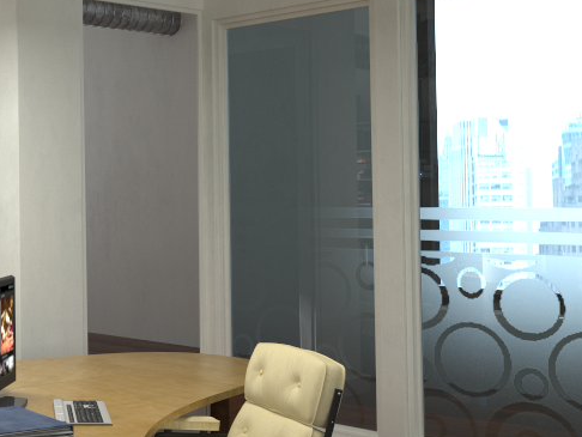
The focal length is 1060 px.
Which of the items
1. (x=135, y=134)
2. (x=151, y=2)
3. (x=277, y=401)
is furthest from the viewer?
(x=135, y=134)

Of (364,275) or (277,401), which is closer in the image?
(277,401)

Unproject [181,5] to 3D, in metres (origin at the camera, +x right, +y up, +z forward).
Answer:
(-0.76, 1.54, 7.72)

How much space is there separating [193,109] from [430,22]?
17.0 feet

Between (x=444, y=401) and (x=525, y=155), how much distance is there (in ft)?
5.10

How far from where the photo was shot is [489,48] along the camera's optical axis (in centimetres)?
677

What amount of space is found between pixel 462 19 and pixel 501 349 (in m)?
1.94

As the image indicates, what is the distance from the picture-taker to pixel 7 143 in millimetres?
6561

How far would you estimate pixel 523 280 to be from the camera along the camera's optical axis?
6.70 metres

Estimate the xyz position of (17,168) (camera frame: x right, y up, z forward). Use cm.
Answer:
(-167, 31, 651)

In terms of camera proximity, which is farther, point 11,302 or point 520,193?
point 520,193

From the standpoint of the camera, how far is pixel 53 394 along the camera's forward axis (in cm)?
491

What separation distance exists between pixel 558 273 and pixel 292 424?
8.34 ft

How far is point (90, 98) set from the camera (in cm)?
1277

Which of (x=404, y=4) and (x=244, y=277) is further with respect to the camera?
(x=244, y=277)

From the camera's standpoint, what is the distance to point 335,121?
7381mm

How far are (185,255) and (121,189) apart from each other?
3.98 feet

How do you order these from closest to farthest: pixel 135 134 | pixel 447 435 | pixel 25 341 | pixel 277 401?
pixel 277 401 < pixel 25 341 < pixel 447 435 < pixel 135 134

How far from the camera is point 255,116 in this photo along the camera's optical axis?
7760mm

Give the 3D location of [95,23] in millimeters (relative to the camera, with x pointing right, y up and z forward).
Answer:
(-1971, 2033, 10960)

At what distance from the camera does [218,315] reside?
7936mm

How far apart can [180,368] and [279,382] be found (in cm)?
127

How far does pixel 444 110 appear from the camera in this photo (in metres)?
6.94
